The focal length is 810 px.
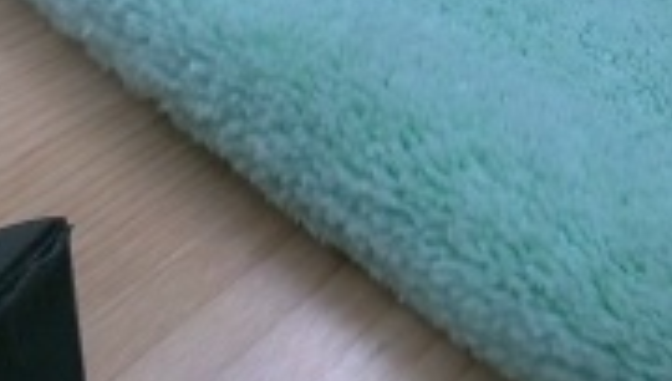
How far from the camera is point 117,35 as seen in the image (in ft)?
0.494

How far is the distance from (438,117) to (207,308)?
4.8 cm

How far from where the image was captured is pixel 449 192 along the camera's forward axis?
0.120 metres

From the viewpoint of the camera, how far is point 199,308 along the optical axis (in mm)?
132

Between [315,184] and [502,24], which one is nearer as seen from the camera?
[315,184]

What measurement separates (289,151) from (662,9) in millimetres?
84

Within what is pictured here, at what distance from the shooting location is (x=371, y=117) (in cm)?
13.3

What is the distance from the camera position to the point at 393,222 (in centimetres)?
13.0

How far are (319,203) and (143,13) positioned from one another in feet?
0.159

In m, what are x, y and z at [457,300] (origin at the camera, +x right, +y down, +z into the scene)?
(0.019, 0.017, 0.127)

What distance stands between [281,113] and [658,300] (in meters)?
0.067

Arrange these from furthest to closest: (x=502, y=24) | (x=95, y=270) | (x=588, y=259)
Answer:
(x=502, y=24) > (x=95, y=270) > (x=588, y=259)

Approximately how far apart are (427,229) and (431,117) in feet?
0.059

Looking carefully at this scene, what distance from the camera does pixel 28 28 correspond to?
0.165 metres

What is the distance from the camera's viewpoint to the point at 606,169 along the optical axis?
13.0 centimetres

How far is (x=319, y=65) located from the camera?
143mm

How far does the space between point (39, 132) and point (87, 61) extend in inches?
0.74

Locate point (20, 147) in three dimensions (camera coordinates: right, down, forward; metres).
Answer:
(-0.057, -0.007, 0.148)

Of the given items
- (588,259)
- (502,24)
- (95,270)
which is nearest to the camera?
(588,259)

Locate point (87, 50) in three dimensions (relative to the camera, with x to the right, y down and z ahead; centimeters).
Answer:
(-4.8, -2.7, 16.1)

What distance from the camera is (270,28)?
0.483ft

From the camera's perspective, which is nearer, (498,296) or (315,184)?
(498,296)
